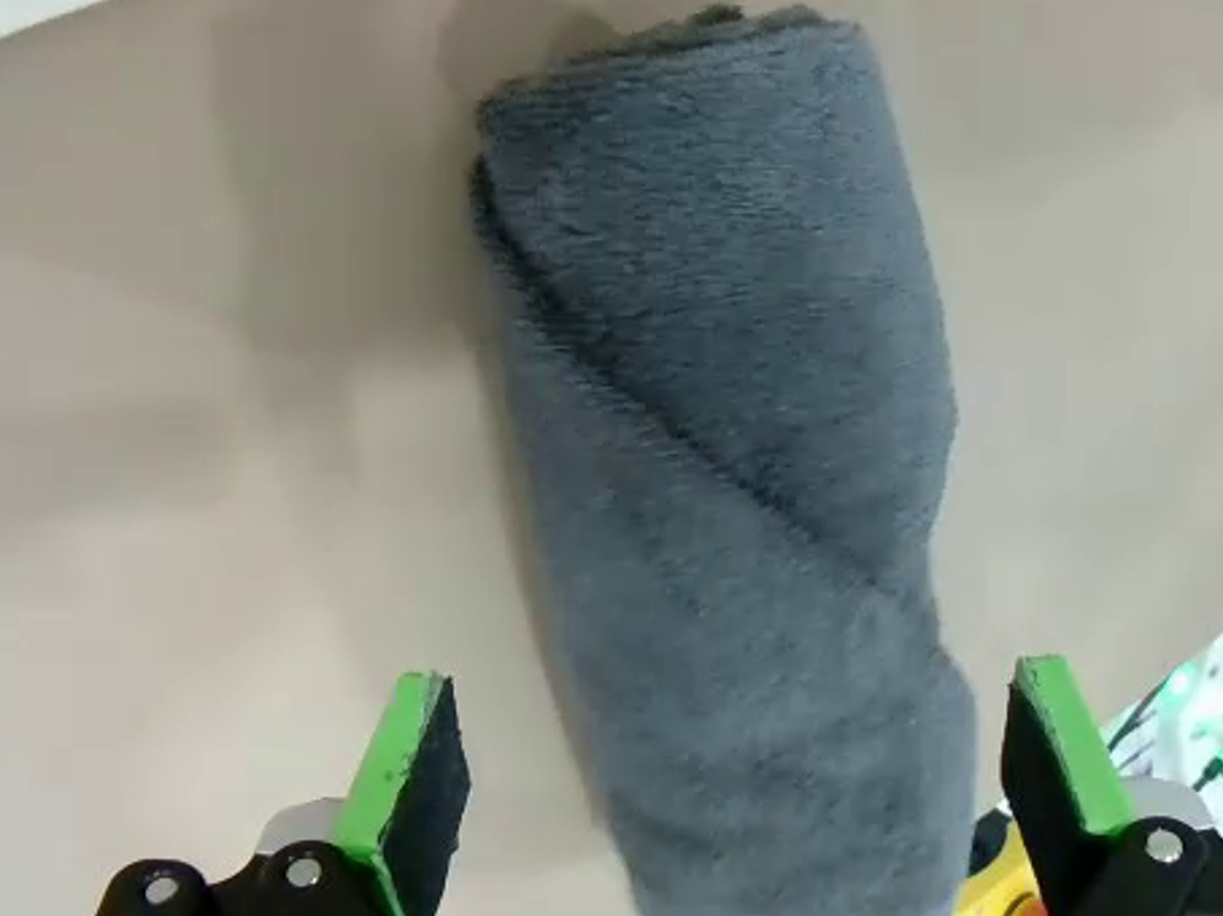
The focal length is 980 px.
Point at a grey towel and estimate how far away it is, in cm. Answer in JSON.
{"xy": [700, 214], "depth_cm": 15.6}
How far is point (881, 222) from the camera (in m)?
0.170
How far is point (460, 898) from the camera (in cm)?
23.6
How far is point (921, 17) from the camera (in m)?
0.253
